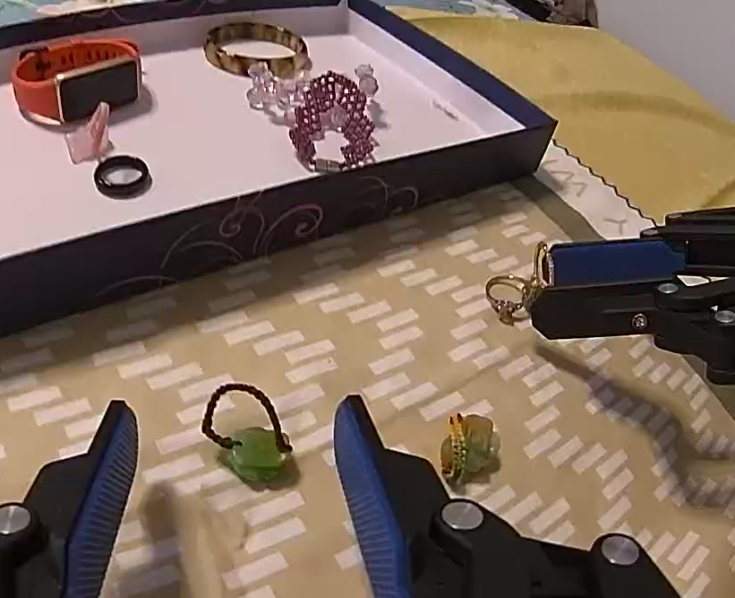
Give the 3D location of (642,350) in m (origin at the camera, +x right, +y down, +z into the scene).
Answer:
(0.119, 0.022, 0.214)

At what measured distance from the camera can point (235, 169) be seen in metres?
0.223

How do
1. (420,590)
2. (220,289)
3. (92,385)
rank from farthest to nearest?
(220,289)
(92,385)
(420,590)

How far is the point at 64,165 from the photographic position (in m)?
0.200

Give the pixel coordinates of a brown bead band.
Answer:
(252,444)

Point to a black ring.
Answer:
(123, 177)

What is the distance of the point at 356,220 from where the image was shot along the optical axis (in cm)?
21.2

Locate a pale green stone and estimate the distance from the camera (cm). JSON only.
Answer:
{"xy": [468, 446], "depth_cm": 15.3}

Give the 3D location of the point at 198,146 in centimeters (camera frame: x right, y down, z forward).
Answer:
(-7.3, -6.8, 22.9)

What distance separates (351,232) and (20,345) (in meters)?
0.129

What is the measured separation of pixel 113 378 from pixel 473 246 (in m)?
0.151

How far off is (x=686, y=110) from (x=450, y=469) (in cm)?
47.2

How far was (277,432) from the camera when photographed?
14.6 centimetres

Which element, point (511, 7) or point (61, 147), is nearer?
point (61, 147)

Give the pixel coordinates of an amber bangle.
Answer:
(256, 49)

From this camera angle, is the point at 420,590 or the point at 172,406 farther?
the point at 172,406

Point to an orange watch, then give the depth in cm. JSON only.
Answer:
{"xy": [77, 85], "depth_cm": 20.7}

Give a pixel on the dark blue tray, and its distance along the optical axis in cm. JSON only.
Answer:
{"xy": [140, 269], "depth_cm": 16.0}

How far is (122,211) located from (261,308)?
6.9 cm

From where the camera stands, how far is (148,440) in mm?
138

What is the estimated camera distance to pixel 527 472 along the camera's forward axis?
0.163m

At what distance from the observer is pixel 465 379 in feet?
0.595

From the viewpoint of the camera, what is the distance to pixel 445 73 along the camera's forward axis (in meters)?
0.311
